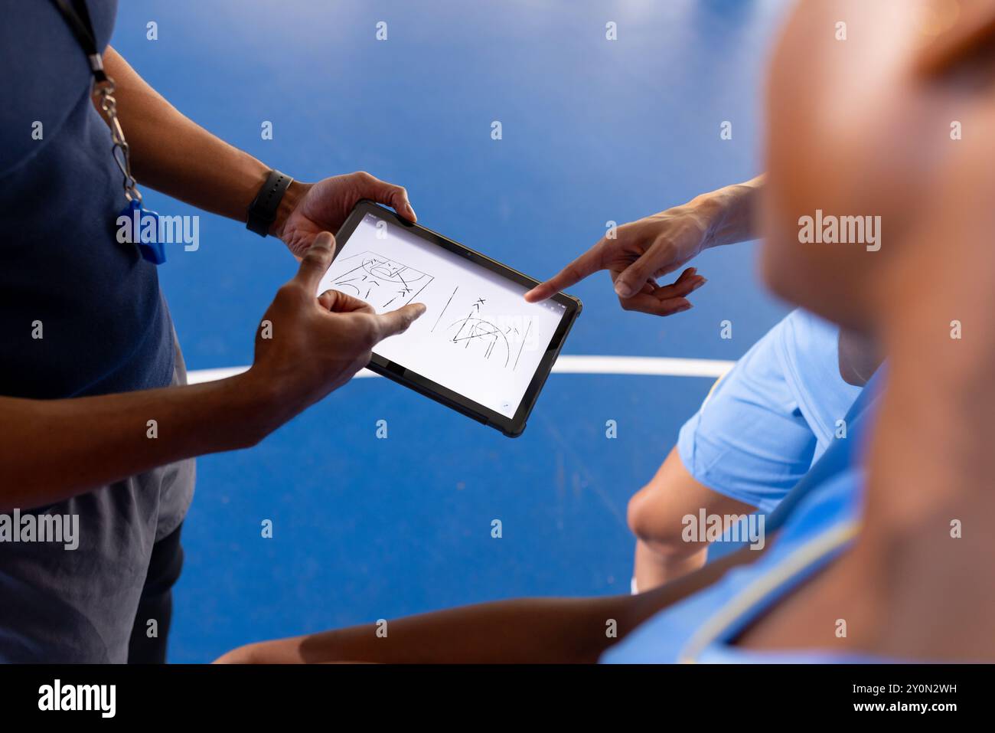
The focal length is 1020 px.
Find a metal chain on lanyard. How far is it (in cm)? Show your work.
Location: (118, 135)
Endpoints: (103, 75), (135, 201)
Size in the image = sqrt((135 - 103)^2 + (201 - 75)^2) = 130 px
Real size ≈ 10.8 cm
Depth = focal length * real size / size in the image = 1020 * 10.8 / 130 = 84.7 cm
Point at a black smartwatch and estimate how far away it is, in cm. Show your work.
Location: (267, 202)
Endpoints: (252, 231), (282, 173)
Size in the image = sqrt((282 - 252)^2 + (231 - 173)^2) = 65 px
Real size ≈ 6.7 cm
Depth = focal length * real size / size in the image = 1020 * 6.7 / 65 = 105.1 cm
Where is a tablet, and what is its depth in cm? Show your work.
Location: (457, 318)
Endpoints: (341, 228), (540, 387)
Size in the image = sqrt((540 - 341)^2 + (387 - 228)^2) = 255 px
Real size ≈ 25.6 cm
Depth = focal length * real size / size in the image = 1020 * 25.6 / 255 = 102.4 cm
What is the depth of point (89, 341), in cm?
83.8
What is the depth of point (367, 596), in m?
1.46
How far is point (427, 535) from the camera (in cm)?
152.7
